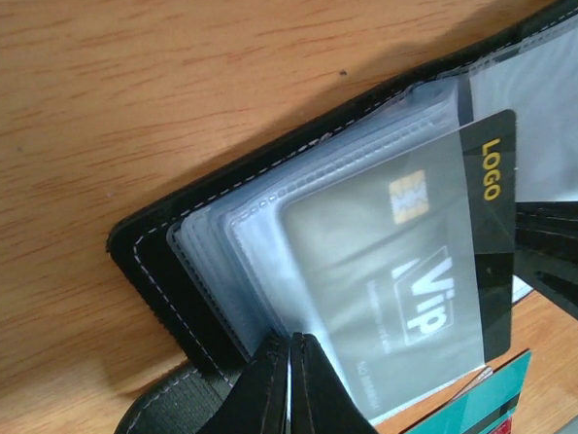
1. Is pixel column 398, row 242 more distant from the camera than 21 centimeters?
no
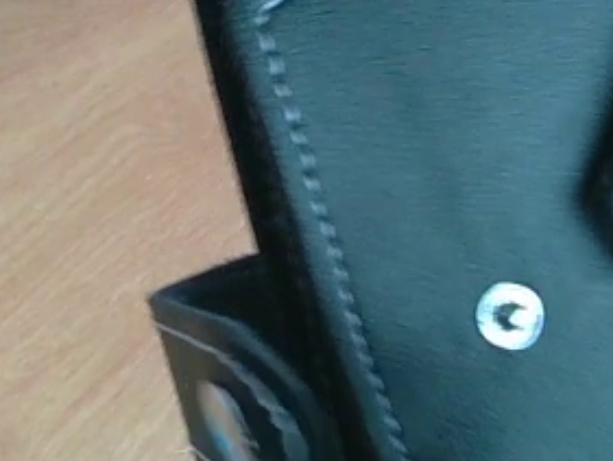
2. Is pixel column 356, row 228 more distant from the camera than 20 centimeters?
no
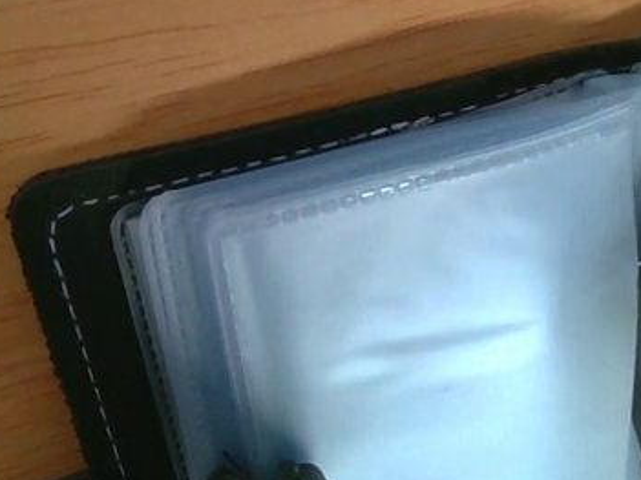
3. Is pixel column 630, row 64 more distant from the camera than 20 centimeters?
no
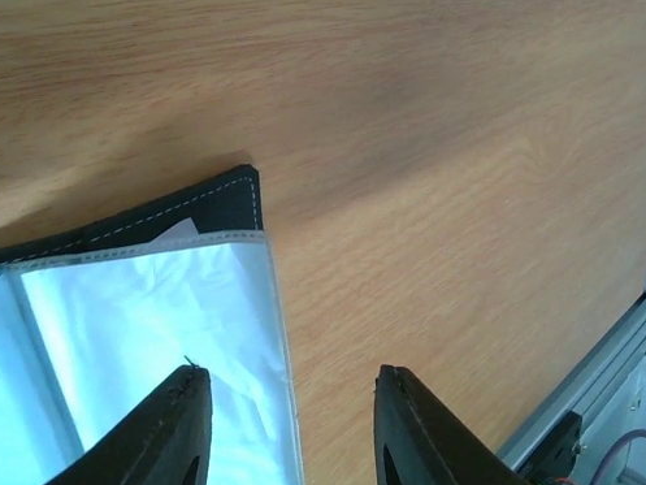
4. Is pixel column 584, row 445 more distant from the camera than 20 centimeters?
yes
